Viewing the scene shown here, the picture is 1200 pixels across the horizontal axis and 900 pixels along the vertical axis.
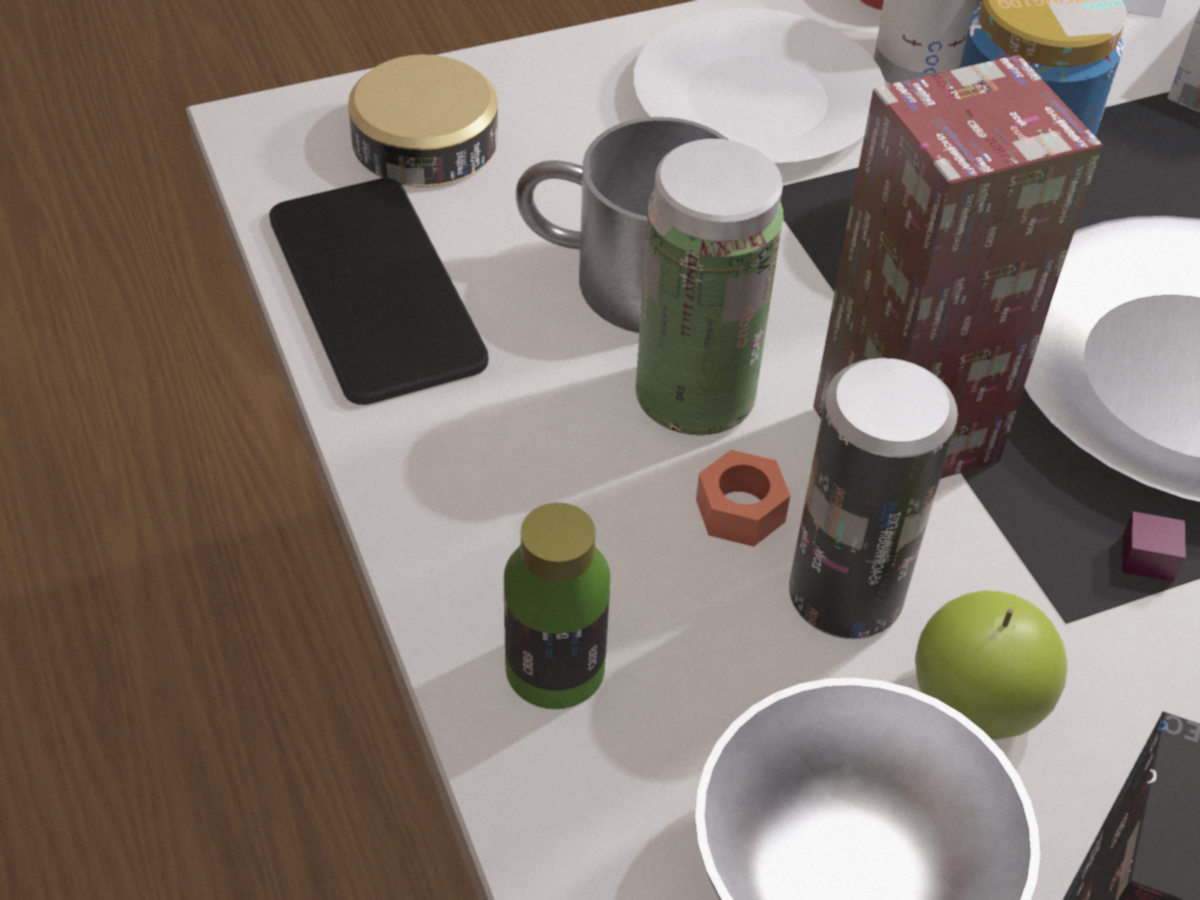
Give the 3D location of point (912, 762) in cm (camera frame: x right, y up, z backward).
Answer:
(12.9, -12.9, -69.0)

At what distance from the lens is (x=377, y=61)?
2203mm

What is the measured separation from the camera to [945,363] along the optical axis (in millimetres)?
746

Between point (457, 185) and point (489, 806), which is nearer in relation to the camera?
point (489, 806)

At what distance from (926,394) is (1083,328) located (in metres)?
0.249

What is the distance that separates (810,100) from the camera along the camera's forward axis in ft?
3.299

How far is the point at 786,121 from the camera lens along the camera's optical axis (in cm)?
99.1

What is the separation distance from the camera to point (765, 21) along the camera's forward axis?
1042 mm

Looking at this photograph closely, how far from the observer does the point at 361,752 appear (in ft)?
4.988

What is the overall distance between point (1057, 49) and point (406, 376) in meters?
0.357

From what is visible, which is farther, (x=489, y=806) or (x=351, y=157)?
(x=351, y=157)

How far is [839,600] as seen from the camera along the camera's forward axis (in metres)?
0.729

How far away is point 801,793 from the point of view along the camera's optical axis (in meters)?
0.693

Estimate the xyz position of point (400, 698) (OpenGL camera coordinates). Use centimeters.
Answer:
(-18.6, -23.2, -155.9)

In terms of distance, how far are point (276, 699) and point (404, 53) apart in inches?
39.68

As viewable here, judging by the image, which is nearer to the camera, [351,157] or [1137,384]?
[1137,384]

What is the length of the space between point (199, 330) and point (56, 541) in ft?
1.035
